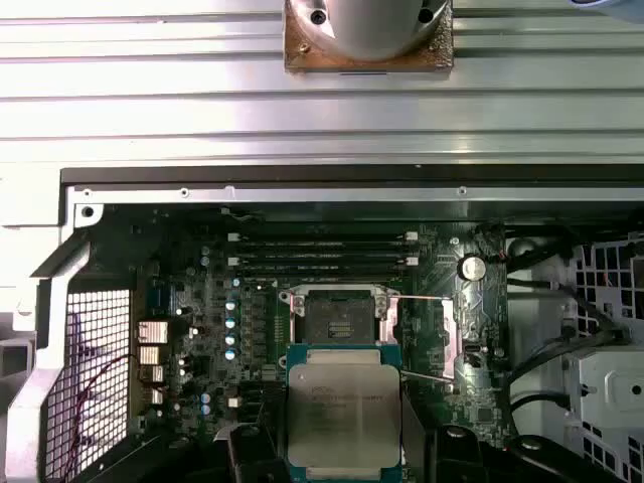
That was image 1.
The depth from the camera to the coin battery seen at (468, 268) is 34 cm.
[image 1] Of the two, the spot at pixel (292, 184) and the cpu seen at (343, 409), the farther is the spot at pixel (292, 184).
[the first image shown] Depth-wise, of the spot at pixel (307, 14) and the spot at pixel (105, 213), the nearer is the spot at pixel (105, 213).
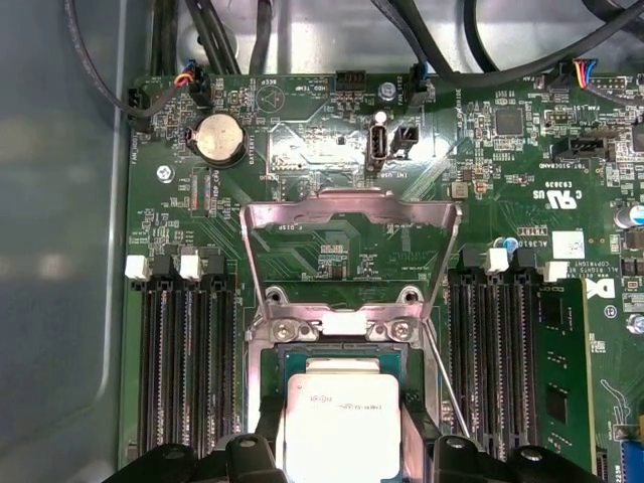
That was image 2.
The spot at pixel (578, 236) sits 16 cm from the camera.
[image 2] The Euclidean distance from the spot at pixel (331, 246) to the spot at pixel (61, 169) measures 10 cm.
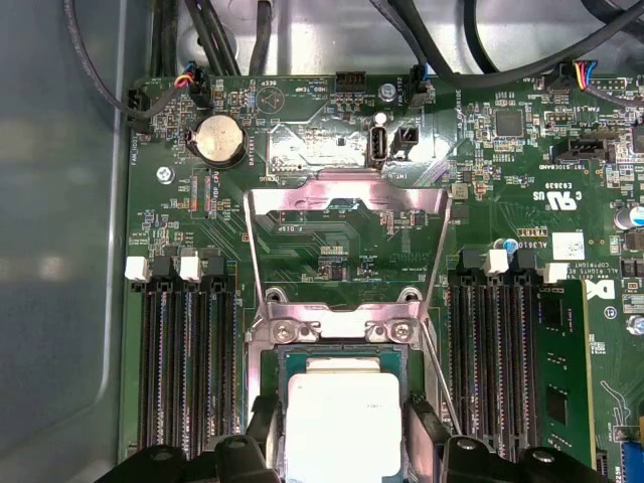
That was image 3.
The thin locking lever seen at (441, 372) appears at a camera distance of 16 cm.
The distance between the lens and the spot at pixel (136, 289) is 15 cm.
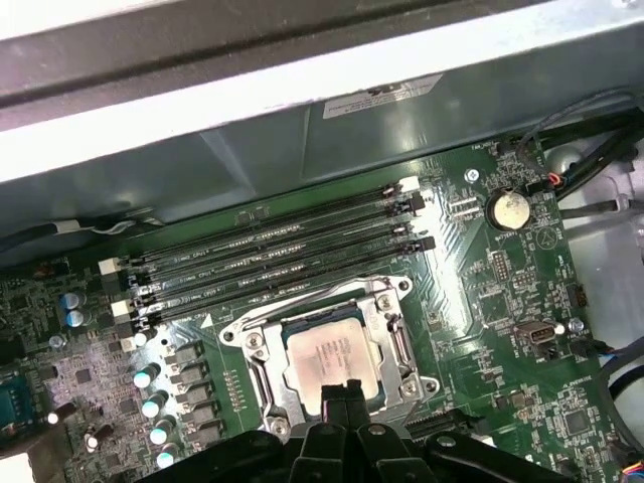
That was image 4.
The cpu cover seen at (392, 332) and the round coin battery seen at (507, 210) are 9 cm apart.
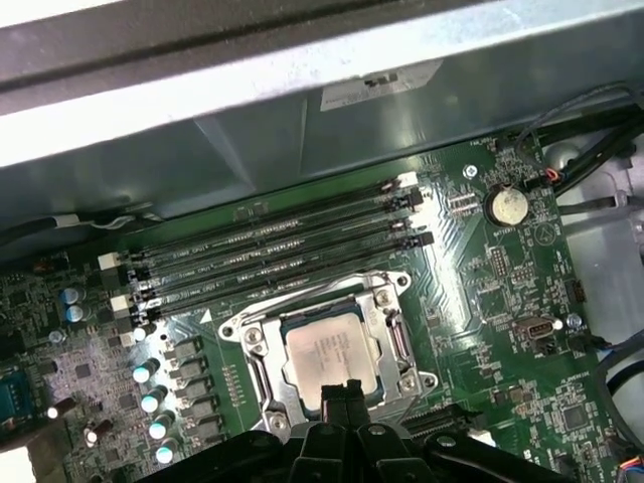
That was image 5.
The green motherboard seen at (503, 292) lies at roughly 22 cm from the camera.
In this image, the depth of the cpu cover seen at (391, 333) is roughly 20 cm.
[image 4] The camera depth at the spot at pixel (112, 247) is 20 cm.
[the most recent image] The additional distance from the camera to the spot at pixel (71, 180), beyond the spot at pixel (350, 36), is 6 cm.
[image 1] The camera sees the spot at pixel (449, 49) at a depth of 37 cm.
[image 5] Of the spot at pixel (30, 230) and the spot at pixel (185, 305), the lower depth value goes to the spot at pixel (30, 230).
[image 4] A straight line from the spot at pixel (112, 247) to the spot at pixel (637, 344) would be 25 cm long.
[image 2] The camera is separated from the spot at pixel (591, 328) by 16 cm.
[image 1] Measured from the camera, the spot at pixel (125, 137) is 37 cm away.
